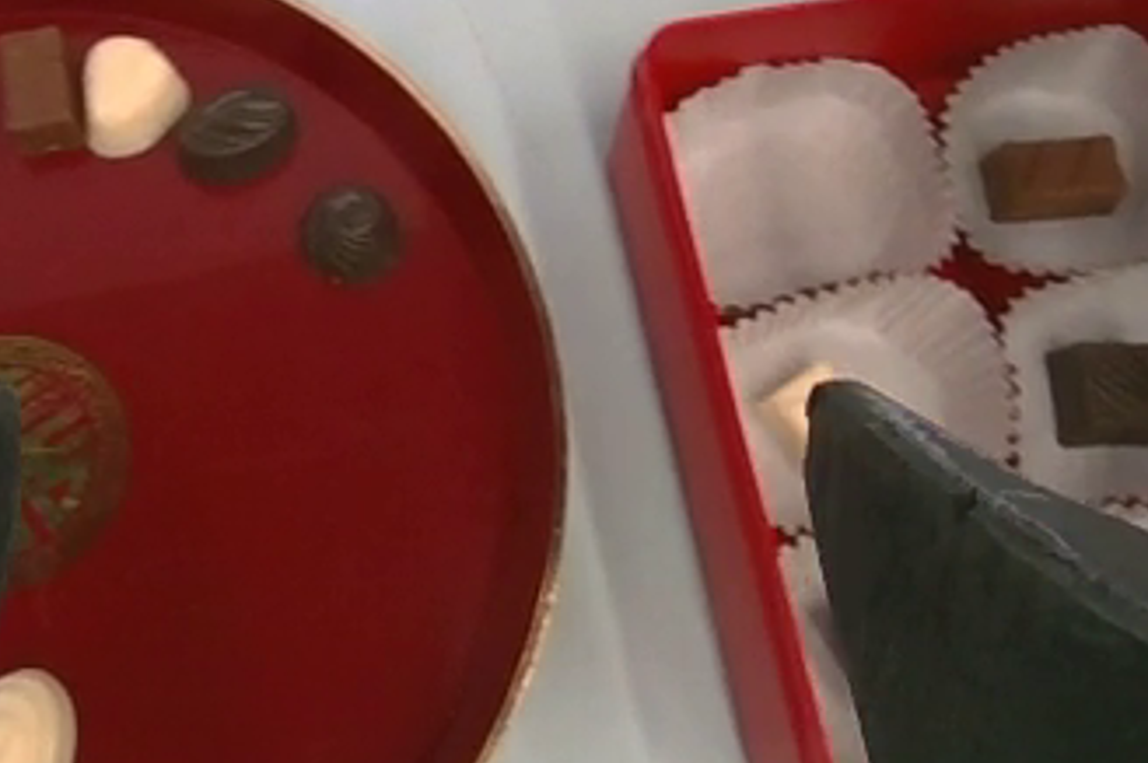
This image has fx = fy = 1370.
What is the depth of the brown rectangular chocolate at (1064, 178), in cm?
39.1
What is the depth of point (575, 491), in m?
0.366
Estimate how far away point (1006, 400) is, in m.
0.351
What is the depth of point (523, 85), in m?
0.412
